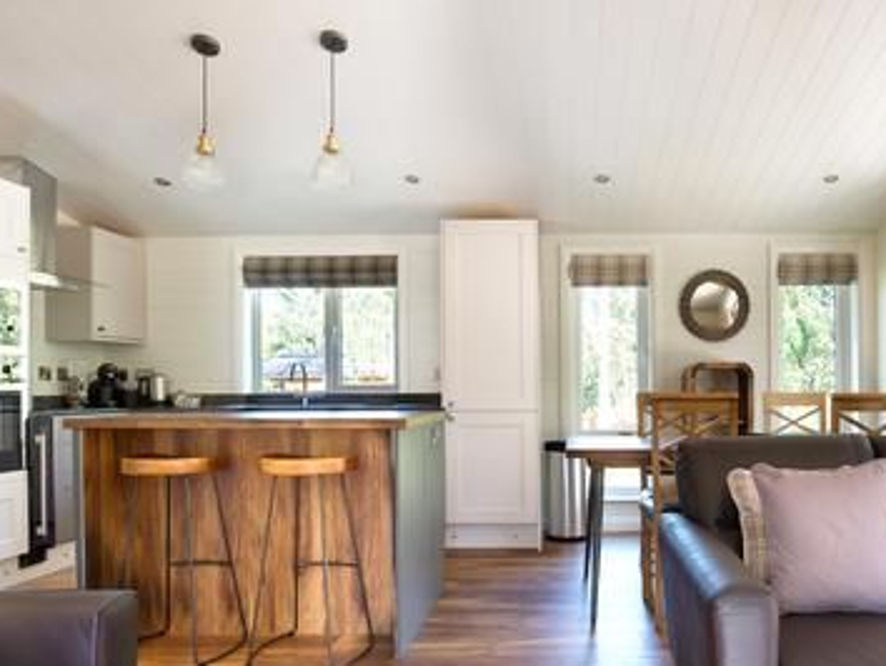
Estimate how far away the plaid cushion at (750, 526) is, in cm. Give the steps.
Opposite edges: (739, 467), (763, 581)
Actual size ≈ 36.0 cm
Size in pixels = √((763 - 739)² + (581 - 467)²) = 116 px
Focal length ≈ 630 px
Distance = focal length × actual size / size in pixels = 630 × 36.0 / 116 = 195.5 cm
